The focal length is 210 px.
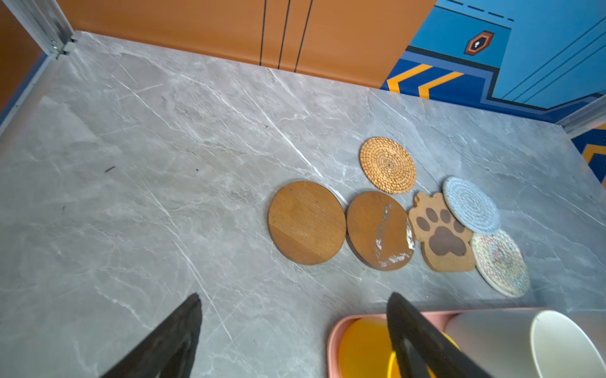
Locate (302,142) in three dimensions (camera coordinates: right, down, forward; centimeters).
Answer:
(1.2, -6.5, 35.4)

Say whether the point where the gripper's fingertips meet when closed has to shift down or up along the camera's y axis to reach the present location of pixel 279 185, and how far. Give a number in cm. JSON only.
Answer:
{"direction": "up", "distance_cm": 5.0}

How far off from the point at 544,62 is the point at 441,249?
0.475 metres

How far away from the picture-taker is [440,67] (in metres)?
0.455

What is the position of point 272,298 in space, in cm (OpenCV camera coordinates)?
(-2.7, 12.6, 25.1)

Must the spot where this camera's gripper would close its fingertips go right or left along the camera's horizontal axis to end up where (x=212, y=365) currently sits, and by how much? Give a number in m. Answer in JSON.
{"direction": "left", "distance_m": 0.082}

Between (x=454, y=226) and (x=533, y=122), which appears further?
(x=533, y=122)

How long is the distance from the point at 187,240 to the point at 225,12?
0.346 meters

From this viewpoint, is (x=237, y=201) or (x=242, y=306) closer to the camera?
(x=242, y=306)

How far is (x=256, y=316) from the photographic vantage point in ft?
0.787

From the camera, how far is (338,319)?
0.258 m

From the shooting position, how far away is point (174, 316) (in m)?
0.078

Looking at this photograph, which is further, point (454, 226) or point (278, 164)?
point (454, 226)

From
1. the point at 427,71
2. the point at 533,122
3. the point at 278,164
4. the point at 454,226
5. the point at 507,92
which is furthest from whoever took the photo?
the point at 533,122

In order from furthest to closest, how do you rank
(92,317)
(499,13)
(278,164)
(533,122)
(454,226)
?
(533,122), (499,13), (454,226), (278,164), (92,317)

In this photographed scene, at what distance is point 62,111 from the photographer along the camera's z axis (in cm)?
28.5

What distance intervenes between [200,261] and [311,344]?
0.155 meters

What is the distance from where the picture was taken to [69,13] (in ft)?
1.141

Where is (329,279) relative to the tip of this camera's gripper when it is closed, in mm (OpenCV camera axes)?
(45, 64, 182)

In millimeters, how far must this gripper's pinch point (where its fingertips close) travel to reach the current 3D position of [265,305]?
175

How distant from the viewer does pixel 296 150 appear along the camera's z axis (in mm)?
345

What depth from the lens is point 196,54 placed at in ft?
1.253

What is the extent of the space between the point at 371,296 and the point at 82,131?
43.0cm

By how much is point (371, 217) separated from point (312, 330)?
0.161 meters

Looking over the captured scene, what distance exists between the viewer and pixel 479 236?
0.353 metres

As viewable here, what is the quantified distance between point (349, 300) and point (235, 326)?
13.9 cm

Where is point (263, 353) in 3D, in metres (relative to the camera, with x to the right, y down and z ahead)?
(-0.034, 0.169, 0.228)
